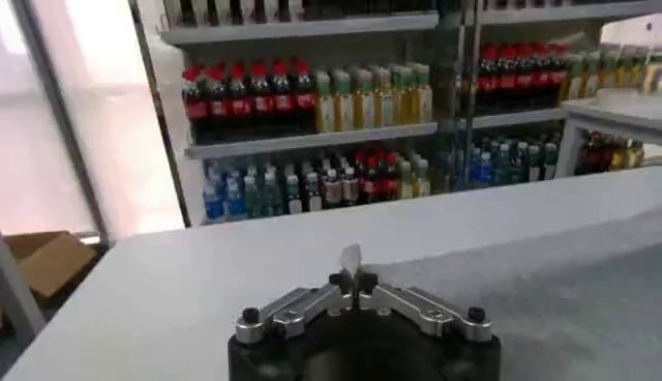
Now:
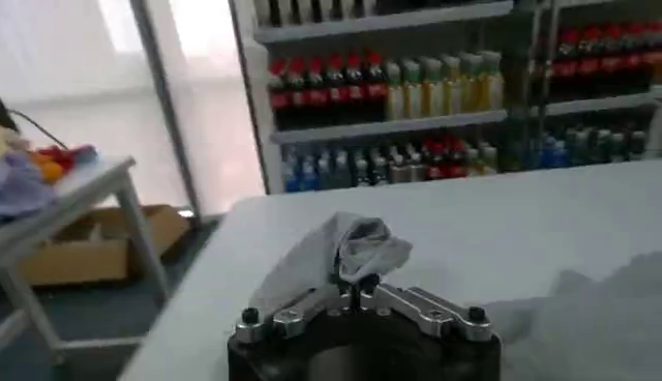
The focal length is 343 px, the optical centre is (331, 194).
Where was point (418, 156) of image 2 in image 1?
[352, 171]
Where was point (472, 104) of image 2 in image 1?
[403, 116]
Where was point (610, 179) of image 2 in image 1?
[554, 199]
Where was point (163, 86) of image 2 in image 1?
[56, 92]
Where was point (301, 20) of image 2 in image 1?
[219, 21]
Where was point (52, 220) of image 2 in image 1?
out of view
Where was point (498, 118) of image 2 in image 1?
[428, 131]
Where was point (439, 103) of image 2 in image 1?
[370, 115]
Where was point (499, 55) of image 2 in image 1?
[427, 68]
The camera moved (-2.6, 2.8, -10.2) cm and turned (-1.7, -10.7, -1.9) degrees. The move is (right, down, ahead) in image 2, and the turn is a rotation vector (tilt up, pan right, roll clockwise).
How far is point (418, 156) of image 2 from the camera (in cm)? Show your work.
In image 1: (352, 171)
Lens distortion: small
With the camera's turn undone = (352, 171) rotated by (1.7, 10.7, 1.9) degrees = (419, 162)
Disparity in y = 162 - 156 = 6 px, too small to triangulate
Estimated depth ≈ 133.1 cm
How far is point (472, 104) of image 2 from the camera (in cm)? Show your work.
In image 1: (403, 116)
Lens distortion: small
With the camera's turn undone = (403, 116) rotated by (1.7, 10.7, 1.9) degrees = (477, 104)
Disparity in x = 477 - 472 = 5 px, too small to triangulate
Estimated depth ≈ 127.1 cm
